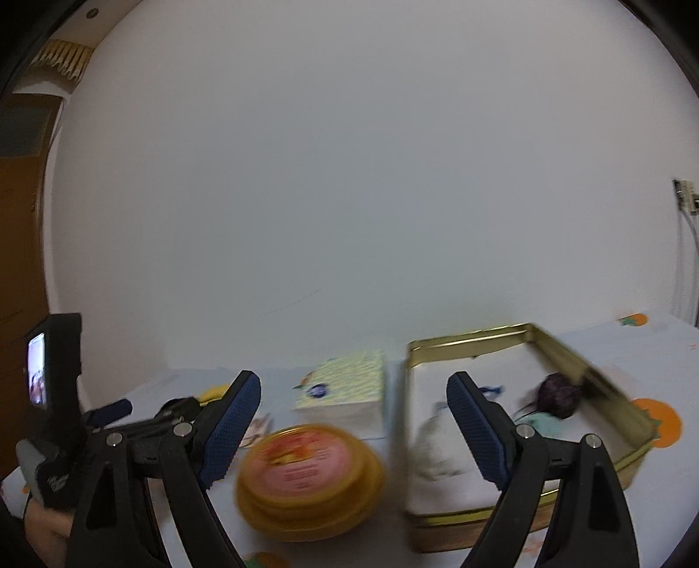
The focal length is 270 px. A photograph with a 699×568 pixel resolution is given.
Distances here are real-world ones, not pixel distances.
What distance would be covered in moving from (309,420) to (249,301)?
0.265 m

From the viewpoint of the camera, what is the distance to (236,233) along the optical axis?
0.411 m

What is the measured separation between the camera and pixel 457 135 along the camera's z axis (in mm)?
314

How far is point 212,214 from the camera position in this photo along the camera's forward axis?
407 millimetres

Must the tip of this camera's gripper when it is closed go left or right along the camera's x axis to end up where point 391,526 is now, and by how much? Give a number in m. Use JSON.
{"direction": "right", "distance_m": 0.028}

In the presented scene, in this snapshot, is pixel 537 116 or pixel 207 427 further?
pixel 537 116

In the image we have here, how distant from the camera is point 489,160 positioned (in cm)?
31.7

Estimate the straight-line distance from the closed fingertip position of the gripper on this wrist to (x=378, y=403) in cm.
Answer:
12.4

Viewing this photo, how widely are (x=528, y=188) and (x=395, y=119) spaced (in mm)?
222

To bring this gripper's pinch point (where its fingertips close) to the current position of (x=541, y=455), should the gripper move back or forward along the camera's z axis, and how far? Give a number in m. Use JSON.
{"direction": "back", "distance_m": 0.077}

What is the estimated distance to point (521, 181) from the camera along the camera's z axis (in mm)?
316

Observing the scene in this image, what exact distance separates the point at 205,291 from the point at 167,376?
233 millimetres

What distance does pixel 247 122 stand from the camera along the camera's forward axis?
349 mm

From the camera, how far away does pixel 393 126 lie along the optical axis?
32.6 cm

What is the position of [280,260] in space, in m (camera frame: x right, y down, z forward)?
(-0.116, -0.063, 0.415)

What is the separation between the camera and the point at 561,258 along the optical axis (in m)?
0.338

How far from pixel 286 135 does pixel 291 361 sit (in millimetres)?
382

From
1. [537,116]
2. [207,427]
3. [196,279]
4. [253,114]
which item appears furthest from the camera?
[196,279]

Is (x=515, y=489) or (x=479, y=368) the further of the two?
(x=479, y=368)

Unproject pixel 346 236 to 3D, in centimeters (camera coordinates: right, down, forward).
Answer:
(-1.0, -9.4, 38.9)

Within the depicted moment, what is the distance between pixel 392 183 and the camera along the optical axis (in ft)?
1.165

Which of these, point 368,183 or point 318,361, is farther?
point 318,361

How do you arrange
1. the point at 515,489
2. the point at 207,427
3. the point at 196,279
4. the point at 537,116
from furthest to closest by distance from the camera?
the point at 196,279, the point at 537,116, the point at 207,427, the point at 515,489

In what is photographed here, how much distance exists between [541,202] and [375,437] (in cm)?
39.6

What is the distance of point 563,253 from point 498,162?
0.179 meters

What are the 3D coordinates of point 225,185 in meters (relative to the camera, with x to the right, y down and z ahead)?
(-0.216, -0.192, 0.389)

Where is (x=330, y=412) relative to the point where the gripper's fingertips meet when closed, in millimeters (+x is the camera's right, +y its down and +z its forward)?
(-23, 69, 110)
